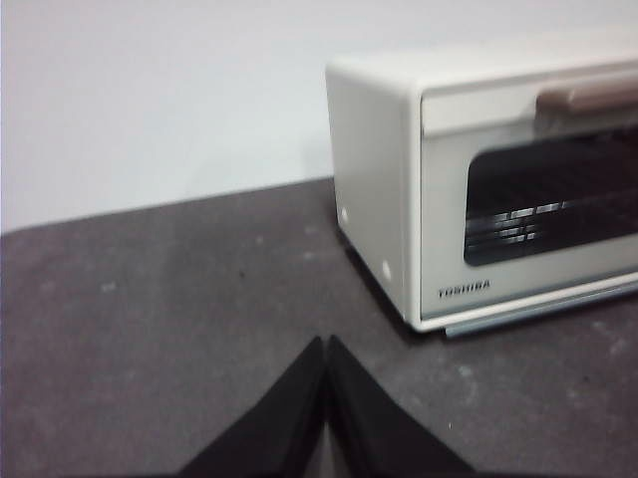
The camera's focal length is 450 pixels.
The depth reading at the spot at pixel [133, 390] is 35 centimetres.
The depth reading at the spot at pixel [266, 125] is 71 centimetres.
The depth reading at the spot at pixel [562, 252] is 34 centimetres.
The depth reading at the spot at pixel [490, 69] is 27 centimetres.
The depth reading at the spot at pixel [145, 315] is 44 centimetres.
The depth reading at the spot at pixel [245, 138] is 71 centimetres.
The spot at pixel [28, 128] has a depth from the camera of 63 centimetres.
